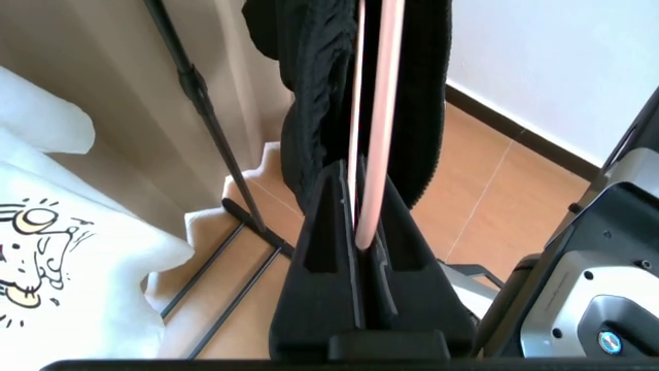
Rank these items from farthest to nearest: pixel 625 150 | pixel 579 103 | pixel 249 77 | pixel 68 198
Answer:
pixel 579 103 > pixel 249 77 > pixel 68 198 > pixel 625 150

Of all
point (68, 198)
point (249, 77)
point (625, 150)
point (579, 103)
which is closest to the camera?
point (625, 150)

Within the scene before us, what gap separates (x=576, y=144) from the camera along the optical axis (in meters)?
1.36

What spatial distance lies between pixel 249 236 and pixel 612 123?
1.39 m

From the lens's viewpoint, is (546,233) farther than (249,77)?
Yes

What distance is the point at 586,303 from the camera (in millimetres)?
285

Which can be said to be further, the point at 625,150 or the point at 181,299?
the point at 181,299

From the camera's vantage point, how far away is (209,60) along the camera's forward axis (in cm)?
77.6

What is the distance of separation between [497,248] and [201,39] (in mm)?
1220

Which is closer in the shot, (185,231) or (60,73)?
(60,73)

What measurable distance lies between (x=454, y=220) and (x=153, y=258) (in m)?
1.06

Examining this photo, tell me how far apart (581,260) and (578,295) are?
0.04 meters

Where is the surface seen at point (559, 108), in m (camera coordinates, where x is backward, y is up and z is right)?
(-1.304, 0.286, 0.903)

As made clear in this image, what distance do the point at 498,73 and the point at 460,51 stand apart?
0.18m

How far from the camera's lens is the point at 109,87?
2.047 feet

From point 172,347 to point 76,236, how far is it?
708 millimetres

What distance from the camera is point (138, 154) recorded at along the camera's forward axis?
2.655ft

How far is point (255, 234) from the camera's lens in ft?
4.17

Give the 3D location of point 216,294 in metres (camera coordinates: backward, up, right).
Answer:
(-1.167, -0.392, -0.390)

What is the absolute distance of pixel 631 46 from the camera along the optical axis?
1.01 meters

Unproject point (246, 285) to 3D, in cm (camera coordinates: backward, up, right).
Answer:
(-117.8, -36.5, -28.8)

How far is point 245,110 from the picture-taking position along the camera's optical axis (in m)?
1.03

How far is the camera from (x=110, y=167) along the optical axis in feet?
2.47
